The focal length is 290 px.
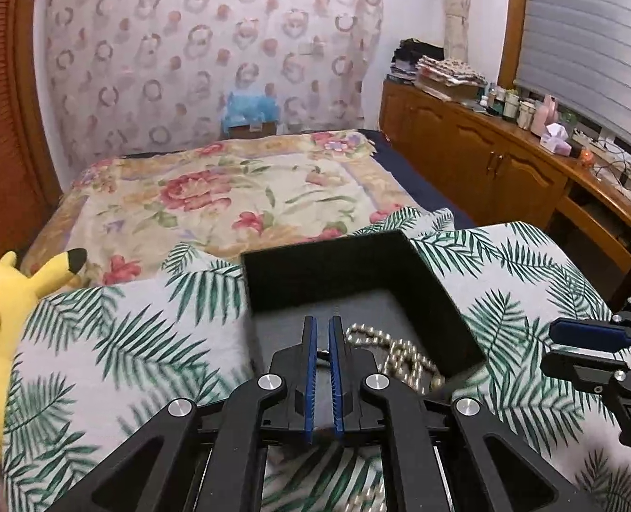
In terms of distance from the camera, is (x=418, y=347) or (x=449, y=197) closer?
(x=418, y=347)

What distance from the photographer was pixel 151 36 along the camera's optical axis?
1171 mm

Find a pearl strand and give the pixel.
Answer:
(399, 357)

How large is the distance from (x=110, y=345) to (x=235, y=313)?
0.388ft

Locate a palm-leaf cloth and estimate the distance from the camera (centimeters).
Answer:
(135, 342), 19.8 centimeters

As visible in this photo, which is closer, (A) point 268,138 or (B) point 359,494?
(B) point 359,494

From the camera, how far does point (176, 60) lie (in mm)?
1347

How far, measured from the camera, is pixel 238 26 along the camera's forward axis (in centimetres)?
134.0

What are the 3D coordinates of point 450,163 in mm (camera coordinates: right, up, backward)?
(761, 527, -1459)

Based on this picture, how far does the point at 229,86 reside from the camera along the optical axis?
1.604 metres

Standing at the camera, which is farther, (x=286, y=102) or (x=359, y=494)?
(x=286, y=102)

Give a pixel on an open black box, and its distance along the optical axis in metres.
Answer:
[337, 263], 0.224 metres

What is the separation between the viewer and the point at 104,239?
0.693m

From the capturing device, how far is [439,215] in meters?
0.800

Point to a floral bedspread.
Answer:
[237,196]

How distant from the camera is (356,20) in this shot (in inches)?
57.59

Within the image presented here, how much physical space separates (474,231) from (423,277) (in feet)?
0.598

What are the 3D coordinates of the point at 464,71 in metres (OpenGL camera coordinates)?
(0.858, 1.073, -1.265)

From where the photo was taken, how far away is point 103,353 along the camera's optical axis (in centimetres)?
18.6

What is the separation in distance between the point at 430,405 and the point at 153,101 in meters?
2.045

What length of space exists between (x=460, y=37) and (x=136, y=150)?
7.666 feet
